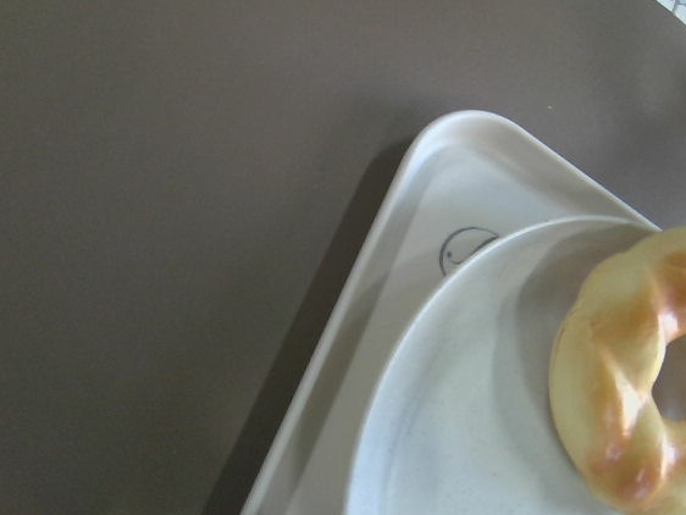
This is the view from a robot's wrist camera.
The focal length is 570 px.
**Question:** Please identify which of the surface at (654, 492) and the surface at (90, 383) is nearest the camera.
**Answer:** The surface at (90, 383) is the nearer one.

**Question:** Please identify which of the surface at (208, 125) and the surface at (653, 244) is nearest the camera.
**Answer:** The surface at (208, 125) is the nearer one.

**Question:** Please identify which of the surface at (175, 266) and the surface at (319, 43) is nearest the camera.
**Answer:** The surface at (175, 266) is the nearer one.

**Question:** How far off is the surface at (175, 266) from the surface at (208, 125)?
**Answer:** That's roughly 4.5 cm.

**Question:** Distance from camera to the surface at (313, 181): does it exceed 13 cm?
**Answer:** yes

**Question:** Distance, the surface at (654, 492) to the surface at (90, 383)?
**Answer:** ~17.6 cm

